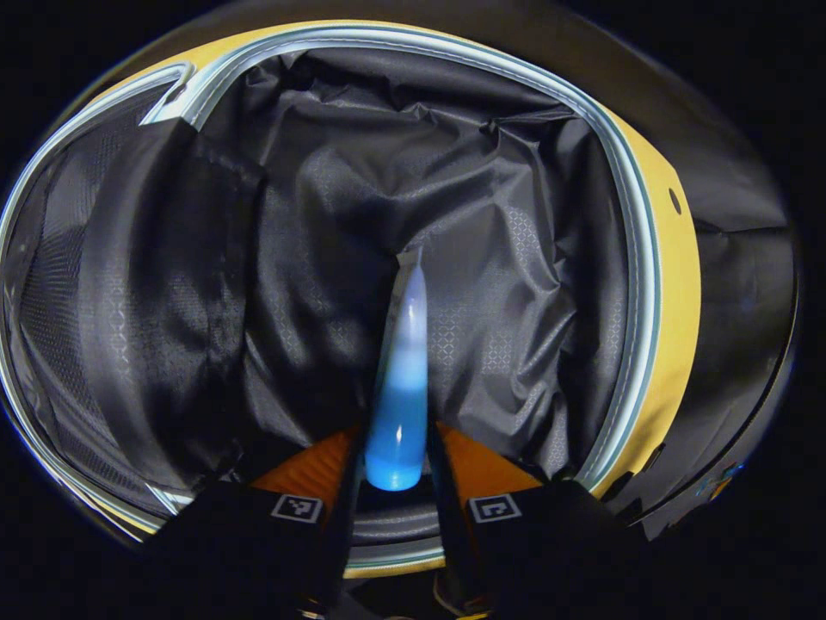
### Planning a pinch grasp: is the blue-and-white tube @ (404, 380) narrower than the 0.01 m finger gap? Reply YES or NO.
NO

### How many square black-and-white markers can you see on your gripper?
Two

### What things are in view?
An open black fabric bag with light piping and yellow trim, a blue-and-white tapered object, and your gripper's two fingers with orange parts.

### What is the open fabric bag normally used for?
Holding and carrying things

